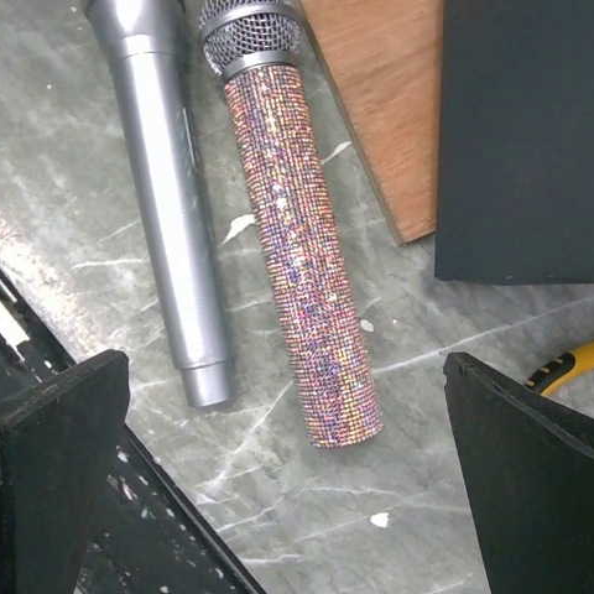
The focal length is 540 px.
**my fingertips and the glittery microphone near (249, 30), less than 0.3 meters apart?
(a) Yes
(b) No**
a

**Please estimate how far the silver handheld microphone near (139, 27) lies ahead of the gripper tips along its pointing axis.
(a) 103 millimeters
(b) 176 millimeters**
b

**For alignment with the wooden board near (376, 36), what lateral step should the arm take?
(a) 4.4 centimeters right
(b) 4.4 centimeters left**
a

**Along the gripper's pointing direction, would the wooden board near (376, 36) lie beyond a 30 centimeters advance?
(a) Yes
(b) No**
b

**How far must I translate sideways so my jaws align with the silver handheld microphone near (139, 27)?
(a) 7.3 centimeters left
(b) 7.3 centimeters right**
a

